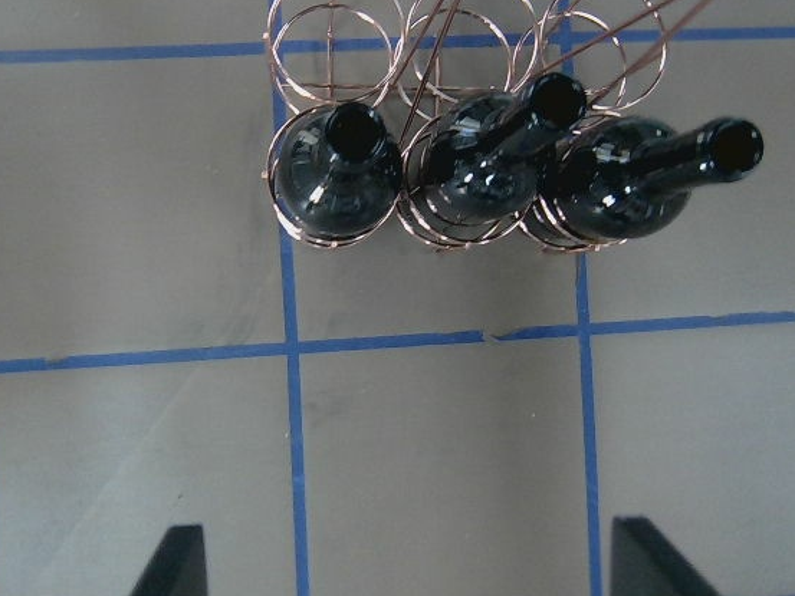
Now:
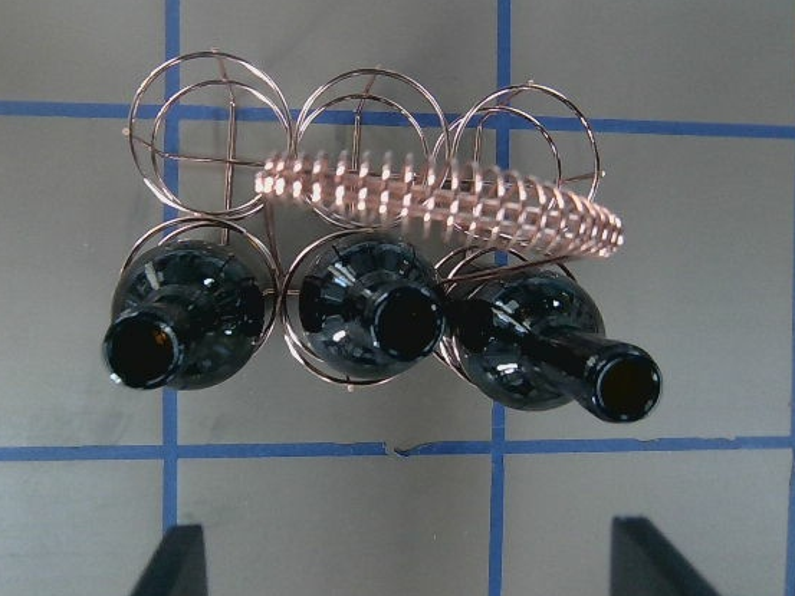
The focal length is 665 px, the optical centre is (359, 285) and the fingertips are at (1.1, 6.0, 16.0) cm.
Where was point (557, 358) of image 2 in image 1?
[662, 160]
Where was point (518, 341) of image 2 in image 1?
[622, 167]
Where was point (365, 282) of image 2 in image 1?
[489, 120]
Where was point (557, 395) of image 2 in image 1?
[658, 214]
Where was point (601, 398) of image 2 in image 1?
[717, 160]
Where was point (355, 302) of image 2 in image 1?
[487, 138]
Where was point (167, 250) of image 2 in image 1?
[315, 117]
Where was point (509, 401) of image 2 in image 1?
[613, 230]
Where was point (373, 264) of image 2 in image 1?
[490, 109]
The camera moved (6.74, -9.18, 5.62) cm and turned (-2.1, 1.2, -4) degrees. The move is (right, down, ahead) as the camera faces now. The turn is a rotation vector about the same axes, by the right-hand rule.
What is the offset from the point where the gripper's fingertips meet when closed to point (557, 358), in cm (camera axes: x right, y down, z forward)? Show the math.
Match in image 1: (662, 160)
Lens distortion: small
Without the rotation = (662, 160) rotated by (2.1, -1.2, 4) degrees = (656, 157)
Shift in y = 157 - 358 = -201 px
Pixels from centre = 157 - 285 = -128 px
Depth = (focal length * move down - pixels from centre * move ahead) / shift = (665 * (-9.18) - (-128) * 5.62) / (-201) = (-6104.7 - (-719.36)) / (-201) = -5385.34 / (-201) = 26.8 cm
Right of the camera = (x - centre x) * depth / focal length = (557 - 359) * 26.8 / 665 = 8.0 cm
Down from the camera = (y - centre y) * depth / focal length = (358 - 285) * 26.8 / 665 = 2.9 cm
From the fingertips = (right, down, depth) - fingertips = (8.0, 2.9, 26.8) - (1.1, 6.0, 16.0) = (6.9, -3.1, 10.8) cm
Between the fingers? no
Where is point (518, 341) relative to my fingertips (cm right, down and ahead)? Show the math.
Match in image 1: (622, 167)
Lens distortion: small
Without the rotation = (622, 167) rotated by (2.1, -1.2, 4) degrees = (616, 161)
Shift in y = 161 - 341 = -180 px
Pixels from centre = 161 - 285 = -124 px
Depth = (focal length * move down - pixels from centre * move ahead) / shift = (665 * (-9.18) - (-124) * 5.62) / (-180) = (-6104.7 - (-696.88)) / (-180) = -5407.82 / (-180) = 30.0 cm
Right of the camera = (x - centre x) * depth / focal length = (518 - 359) * 30.0 / 665 = 7.2 cm
Down from the camera = (y - centre y) * depth / focal length = (341 - 285) * 30.0 / 665 = 2.5 cm
From the fingertips = (right, down, depth) - fingertips = (7.2, 2.5, 30.0) - (1.1, 6.0, 16.0) = (6.1, -3.5, 14.0) cm
Between the fingers? no
